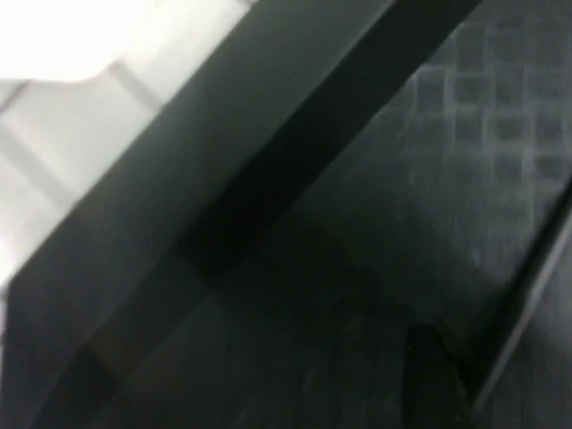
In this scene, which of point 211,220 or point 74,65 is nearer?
point 211,220

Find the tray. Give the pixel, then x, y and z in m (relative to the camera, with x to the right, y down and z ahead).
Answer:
(445,149), at (0.046, -0.019, 0.154)

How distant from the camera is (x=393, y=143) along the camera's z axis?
15.7 centimetres

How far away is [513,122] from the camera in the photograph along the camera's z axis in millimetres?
150

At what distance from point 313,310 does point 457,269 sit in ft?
0.145

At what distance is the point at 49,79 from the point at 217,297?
0.086 m

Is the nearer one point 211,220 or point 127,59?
point 211,220

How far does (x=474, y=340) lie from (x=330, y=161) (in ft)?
0.219

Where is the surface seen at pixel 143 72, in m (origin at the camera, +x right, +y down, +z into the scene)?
(-0.043, -0.043, 0.169)

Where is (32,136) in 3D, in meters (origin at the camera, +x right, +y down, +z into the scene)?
(-0.080, -0.025, 0.178)

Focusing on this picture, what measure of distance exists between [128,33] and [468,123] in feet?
0.346

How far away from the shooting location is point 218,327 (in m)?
0.168

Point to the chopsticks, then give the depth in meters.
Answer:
(565,203), 0.148 meters

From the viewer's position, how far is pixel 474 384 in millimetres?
153

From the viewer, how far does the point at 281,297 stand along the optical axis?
164 mm

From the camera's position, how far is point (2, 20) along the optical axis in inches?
6.92

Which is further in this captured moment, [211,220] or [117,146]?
[117,146]

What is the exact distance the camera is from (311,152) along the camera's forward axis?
0.149m

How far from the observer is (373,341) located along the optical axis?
0.521ft
